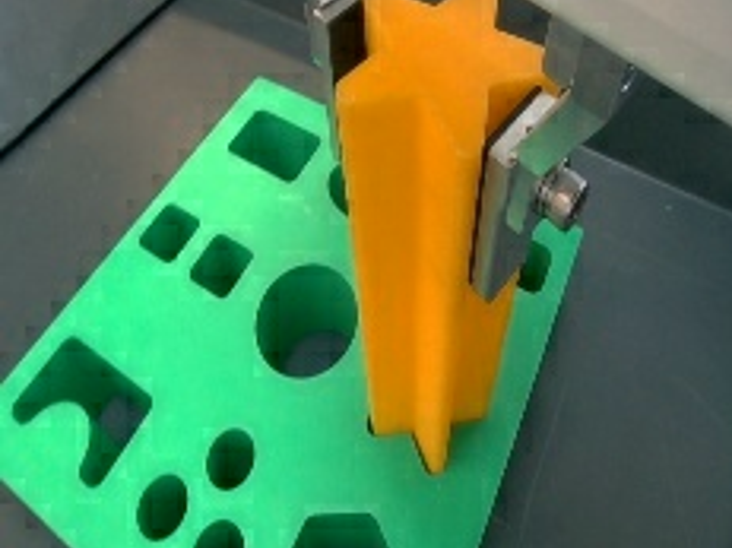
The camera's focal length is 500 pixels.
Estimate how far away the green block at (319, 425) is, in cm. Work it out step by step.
Real size ~ 23.1 cm
Opposite edges: (70, 304), (489, 508)
Size in the image = sqrt((489 - 70)**2 + (508 - 304)**2) = 466 px
Distance from the camera = focal length * real size / size in the image = 500 * 23.1 / 466 = 24.8 cm
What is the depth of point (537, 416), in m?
0.285
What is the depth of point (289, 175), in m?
0.352
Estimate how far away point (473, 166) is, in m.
0.109
